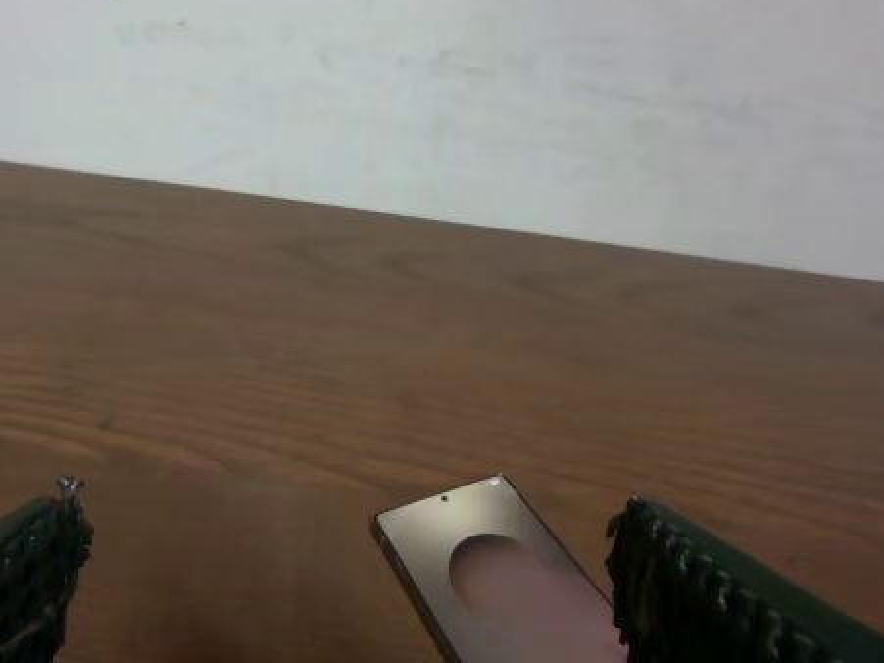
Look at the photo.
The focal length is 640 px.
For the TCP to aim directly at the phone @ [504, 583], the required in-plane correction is 2.7 inches to the right and 6.1 inches down.
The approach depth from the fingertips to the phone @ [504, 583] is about 4.9 inches.
